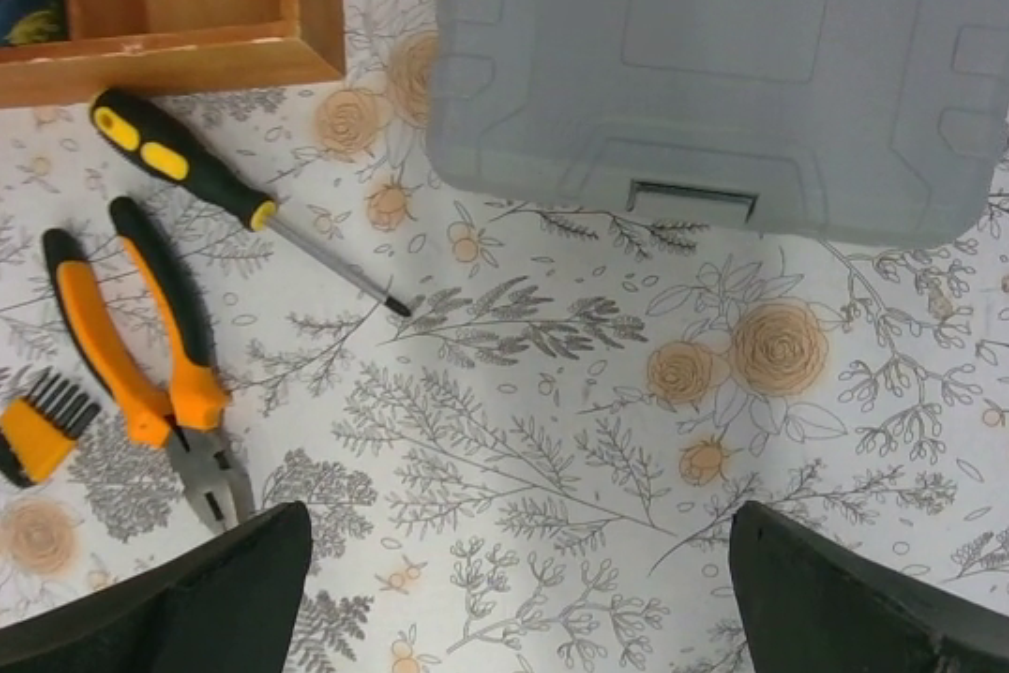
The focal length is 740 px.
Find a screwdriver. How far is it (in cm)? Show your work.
Position in the image: (152, 141)
Opposite edges: (96, 100), (397, 314)
Span in pixels = sqrt((397 - 96)**2 + (314 - 100)**2) = 369 px
Physical span ~ 14.9 cm
Distance = focal length * physical span / span in pixels = 740 * 14.9 / 369 = 29.9 cm
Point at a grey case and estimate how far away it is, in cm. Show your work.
Position in the image: (790, 100)
Opposite edges: (434, 107), (1008, 107)
Span in pixels = 1008 - 434 = 574 px
Physical span ~ 19.1 cm
Distance = focal length * physical span / span in pixels = 740 * 19.1 / 574 = 24.6 cm
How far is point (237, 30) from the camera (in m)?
0.262
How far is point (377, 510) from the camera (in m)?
0.333
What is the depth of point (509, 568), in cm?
32.9
